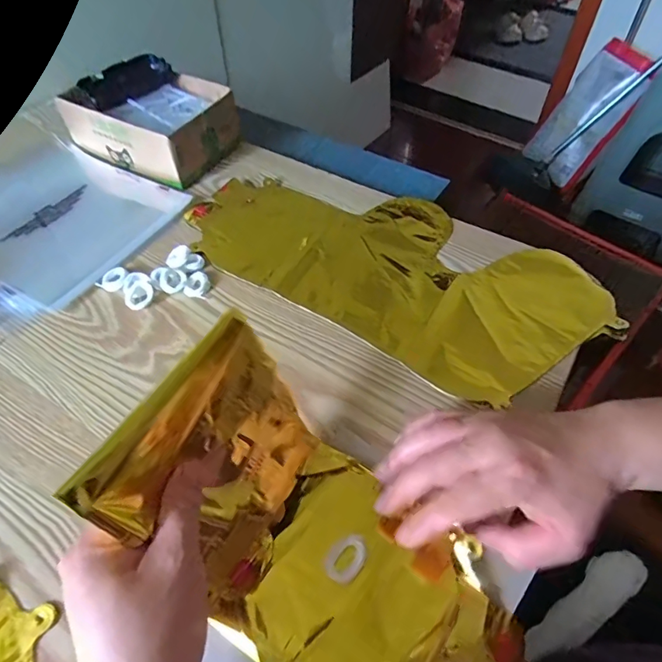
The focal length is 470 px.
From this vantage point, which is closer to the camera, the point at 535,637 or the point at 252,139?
the point at 535,637

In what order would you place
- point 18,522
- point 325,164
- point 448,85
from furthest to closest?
1. point 448,85
2. point 325,164
3. point 18,522

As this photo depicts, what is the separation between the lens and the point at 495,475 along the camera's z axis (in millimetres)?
261

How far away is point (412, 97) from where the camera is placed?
2.546 meters

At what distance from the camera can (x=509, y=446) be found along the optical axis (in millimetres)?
267

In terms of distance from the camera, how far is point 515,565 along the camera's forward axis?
10.68 inches

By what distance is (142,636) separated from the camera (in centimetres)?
20.3

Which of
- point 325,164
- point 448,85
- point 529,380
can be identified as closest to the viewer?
point 529,380

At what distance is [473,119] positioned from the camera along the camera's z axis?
255.3 cm

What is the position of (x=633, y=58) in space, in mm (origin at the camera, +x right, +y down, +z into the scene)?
(1154, -1041, 1781)

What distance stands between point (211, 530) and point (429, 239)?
0.366m

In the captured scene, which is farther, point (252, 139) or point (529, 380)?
point (252, 139)

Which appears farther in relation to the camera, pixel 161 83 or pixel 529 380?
pixel 161 83

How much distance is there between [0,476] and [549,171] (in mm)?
2048

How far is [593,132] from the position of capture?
70.25 inches

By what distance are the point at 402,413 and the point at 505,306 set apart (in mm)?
157

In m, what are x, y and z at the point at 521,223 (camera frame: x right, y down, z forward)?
(0.406, -0.229, 0.994)

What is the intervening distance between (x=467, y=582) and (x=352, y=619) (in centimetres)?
7.4

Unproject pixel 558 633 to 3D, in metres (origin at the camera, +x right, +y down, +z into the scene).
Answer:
(0.206, 0.273, 0.422)

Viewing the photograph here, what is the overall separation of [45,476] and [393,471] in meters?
0.258

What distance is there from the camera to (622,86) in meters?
1.752

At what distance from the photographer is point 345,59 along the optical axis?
200.3cm

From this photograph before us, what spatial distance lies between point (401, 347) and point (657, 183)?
187.0 cm
